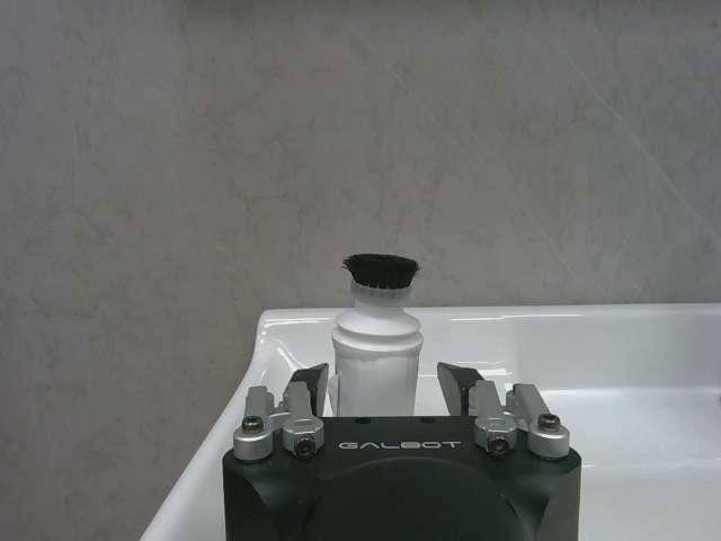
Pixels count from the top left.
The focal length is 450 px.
the surface at column 139, row 377 z distance from camera:
41 cm
the surface at column 463, row 133 z-depth:
36 cm
the surface at column 685, row 513 distance to camera:
28 cm
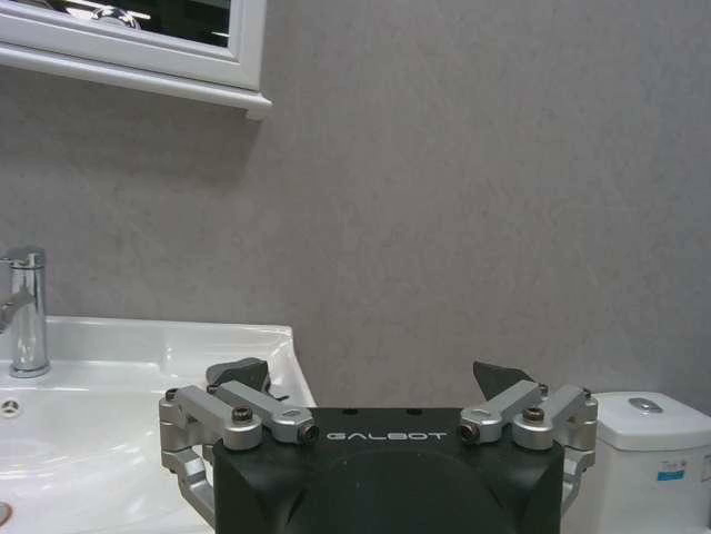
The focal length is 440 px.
the surface at column 334, row 184 z distance from camera:
81 cm
the surface at column 473, row 203 z-depth:
90 cm
the surface at column 690, row 130 distance to camera:
102 cm
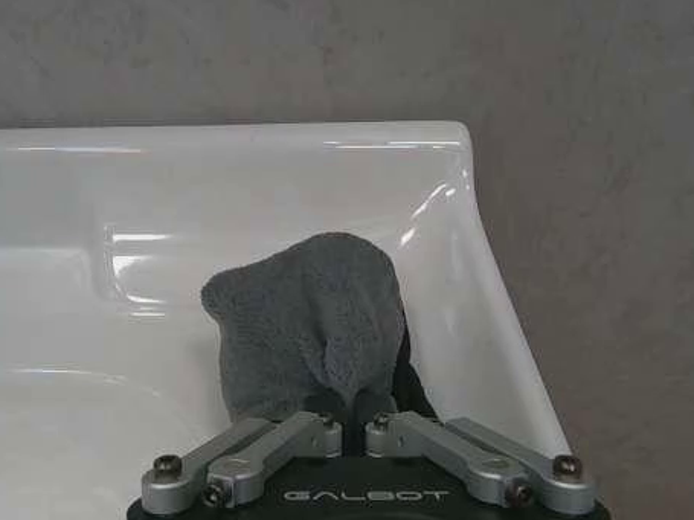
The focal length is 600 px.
the surface at column 26, row 122 z distance from camera:
33 cm
the surface at column 613, row 458 z-depth:
68 cm
the surface at column 592, row 43 distance to camera:
34 cm
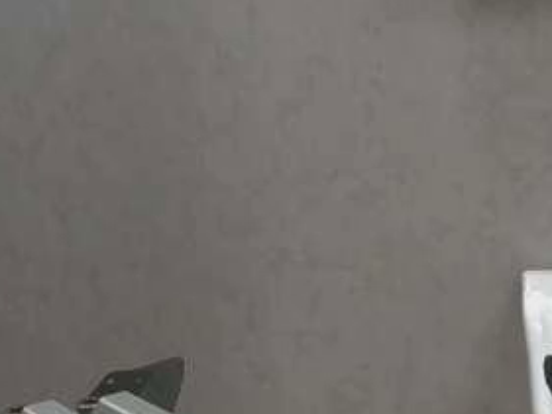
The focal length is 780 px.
the surface at column 173, row 20 z distance from camera:
24 cm
the surface at column 246, row 116 z-depth:
24 cm
the surface at column 55, row 177 distance to camera:
26 cm
